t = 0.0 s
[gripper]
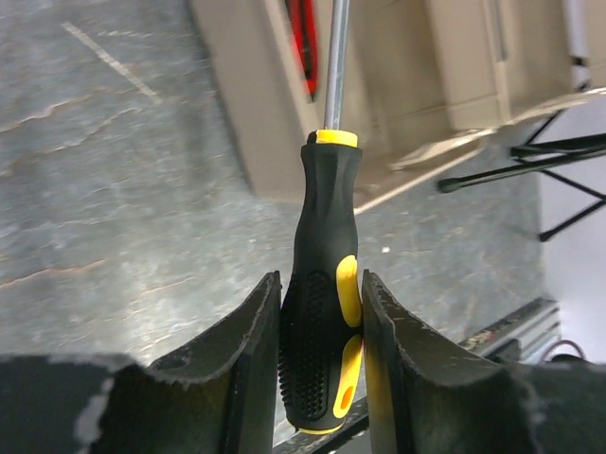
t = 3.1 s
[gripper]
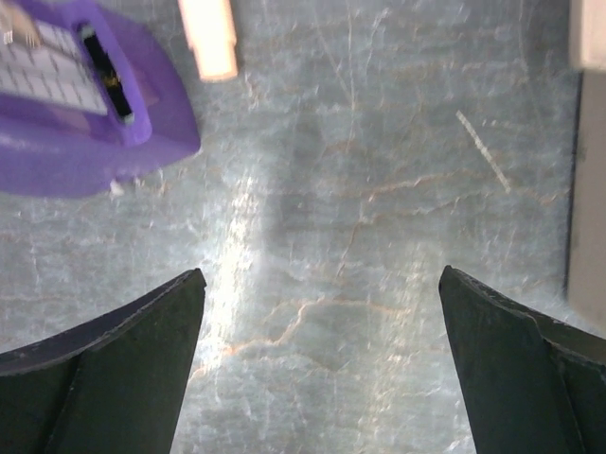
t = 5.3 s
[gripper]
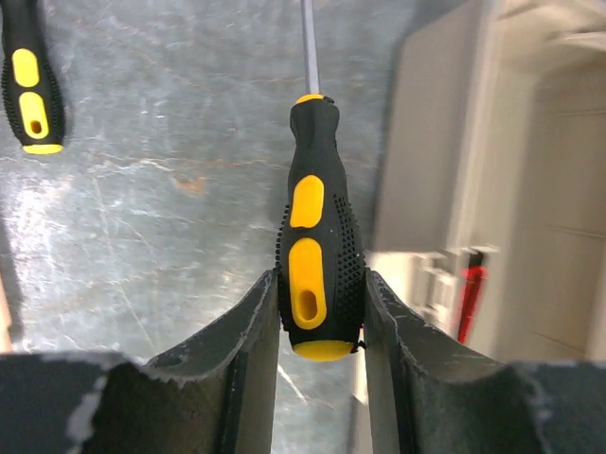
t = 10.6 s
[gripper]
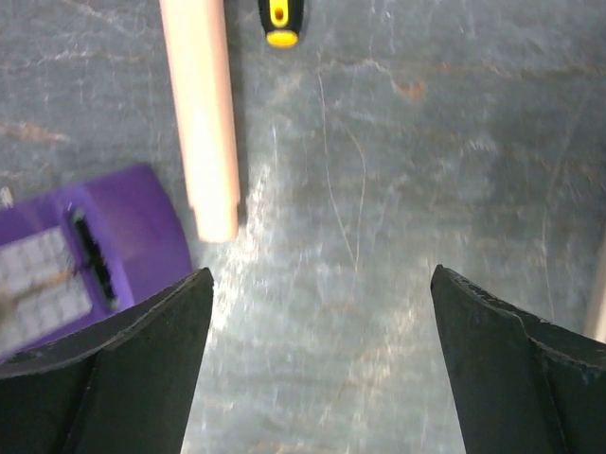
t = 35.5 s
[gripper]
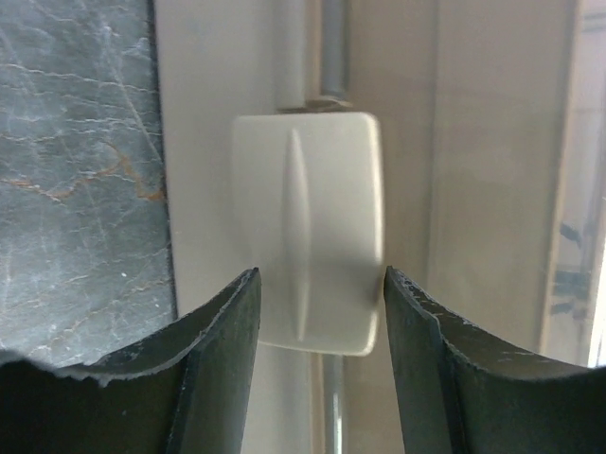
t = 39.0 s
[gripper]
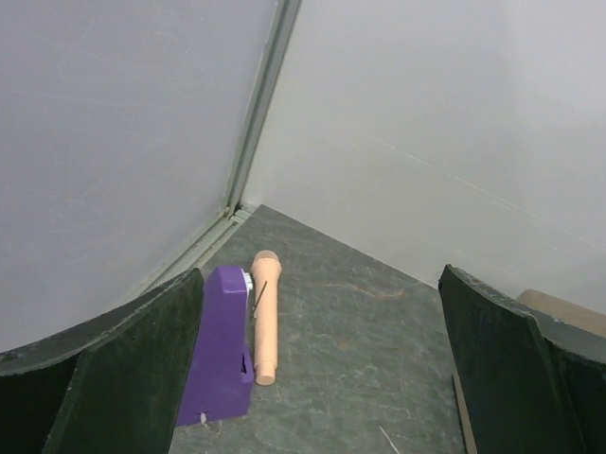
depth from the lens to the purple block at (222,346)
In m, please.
0.427 metres
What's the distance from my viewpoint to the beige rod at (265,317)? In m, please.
0.599 metres
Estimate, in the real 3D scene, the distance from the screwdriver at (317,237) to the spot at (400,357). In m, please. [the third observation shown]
0.063 metres
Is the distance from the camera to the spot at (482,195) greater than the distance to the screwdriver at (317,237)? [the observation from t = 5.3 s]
Yes
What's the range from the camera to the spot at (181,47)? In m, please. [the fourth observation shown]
0.222 metres
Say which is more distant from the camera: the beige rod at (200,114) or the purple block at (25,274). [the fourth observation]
The beige rod
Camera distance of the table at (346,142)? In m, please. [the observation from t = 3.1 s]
0.289 metres
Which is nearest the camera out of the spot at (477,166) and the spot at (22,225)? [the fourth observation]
The spot at (22,225)
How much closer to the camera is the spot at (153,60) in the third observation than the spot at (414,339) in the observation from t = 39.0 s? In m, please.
0.449 metres
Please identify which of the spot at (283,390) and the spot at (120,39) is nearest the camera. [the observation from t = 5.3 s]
The spot at (120,39)
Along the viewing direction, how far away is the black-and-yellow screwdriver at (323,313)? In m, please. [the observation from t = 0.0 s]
0.125 metres
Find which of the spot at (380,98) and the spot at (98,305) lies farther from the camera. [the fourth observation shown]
The spot at (380,98)
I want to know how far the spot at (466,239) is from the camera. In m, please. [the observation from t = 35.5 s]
0.152 metres
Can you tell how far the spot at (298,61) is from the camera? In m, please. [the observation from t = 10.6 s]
0.251 metres
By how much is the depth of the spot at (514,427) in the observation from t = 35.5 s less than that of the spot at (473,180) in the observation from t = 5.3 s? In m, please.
0.180 metres
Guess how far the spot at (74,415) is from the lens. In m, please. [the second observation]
0.074 metres
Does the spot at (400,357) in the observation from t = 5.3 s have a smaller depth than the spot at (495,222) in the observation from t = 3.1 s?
Yes
